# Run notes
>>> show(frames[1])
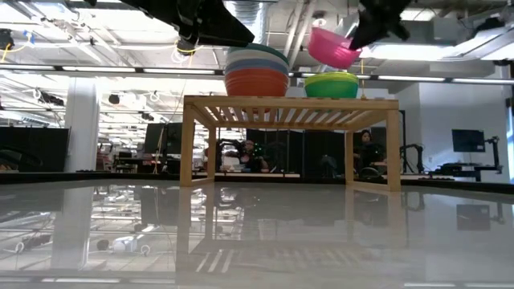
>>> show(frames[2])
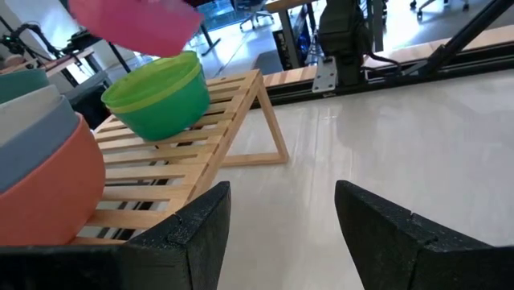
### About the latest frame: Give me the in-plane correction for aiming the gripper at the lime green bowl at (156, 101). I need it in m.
left by 0.118 metres and up by 0.007 metres

